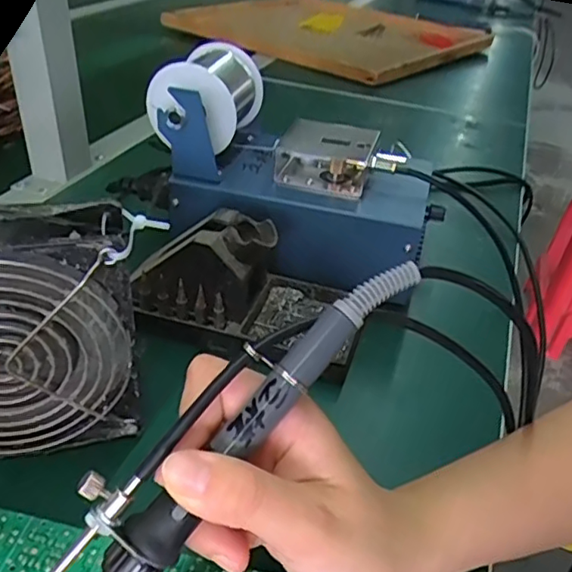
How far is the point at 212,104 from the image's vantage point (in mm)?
412

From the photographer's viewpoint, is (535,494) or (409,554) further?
(535,494)

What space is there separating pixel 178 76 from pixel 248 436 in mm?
287

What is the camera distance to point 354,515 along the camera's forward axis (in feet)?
0.68

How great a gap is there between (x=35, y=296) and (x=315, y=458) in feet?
0.45

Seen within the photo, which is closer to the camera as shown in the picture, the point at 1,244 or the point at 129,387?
the point at 1,244

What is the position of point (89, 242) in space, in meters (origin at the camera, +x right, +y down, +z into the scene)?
(-0.082, -0.018, 0.249)

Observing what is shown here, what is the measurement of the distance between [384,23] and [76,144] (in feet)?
3.04

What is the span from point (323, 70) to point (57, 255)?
776 mm

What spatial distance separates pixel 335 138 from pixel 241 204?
8.6 cm

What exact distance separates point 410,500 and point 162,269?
0.20 m

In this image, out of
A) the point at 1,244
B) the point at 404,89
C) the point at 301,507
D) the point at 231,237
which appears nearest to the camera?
the point at 301,507

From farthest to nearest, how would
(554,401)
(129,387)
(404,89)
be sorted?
(554,401)
(404,89)
(129,387)

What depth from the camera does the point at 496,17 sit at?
1.70 m

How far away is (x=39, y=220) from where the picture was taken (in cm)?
26.5

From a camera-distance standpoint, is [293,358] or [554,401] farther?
[554,401]

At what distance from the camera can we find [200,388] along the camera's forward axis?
0.21m

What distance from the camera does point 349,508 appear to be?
0.678 ft

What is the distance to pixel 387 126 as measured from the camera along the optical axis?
0.81 m

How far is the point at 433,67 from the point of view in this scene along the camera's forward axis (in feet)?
3.44

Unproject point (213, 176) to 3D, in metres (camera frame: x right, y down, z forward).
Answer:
(-0.050, -0.076, 0.412)

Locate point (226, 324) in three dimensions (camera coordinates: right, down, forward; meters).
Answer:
(-0.037, 0.024, 0.374)

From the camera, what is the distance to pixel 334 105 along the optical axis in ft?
2.84
